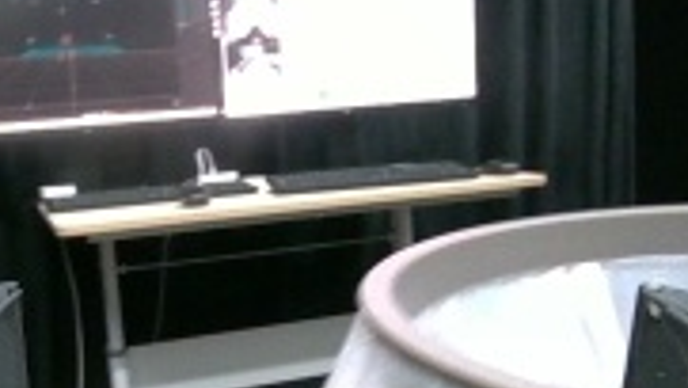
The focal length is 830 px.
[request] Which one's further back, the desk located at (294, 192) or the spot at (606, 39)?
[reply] the spot at (606, 39)
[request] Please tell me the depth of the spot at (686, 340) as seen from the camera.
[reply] ~0.09 meters
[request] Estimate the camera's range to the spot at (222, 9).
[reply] ~1.87 meters
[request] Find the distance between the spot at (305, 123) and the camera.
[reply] ~2.14 meters
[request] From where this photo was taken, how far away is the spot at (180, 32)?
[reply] ~1.84 meters
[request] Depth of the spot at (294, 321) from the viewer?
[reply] ~2.12 meters
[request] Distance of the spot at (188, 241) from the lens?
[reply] ~1.98 meters
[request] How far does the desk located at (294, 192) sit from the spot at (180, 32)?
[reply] ~0.46 meters
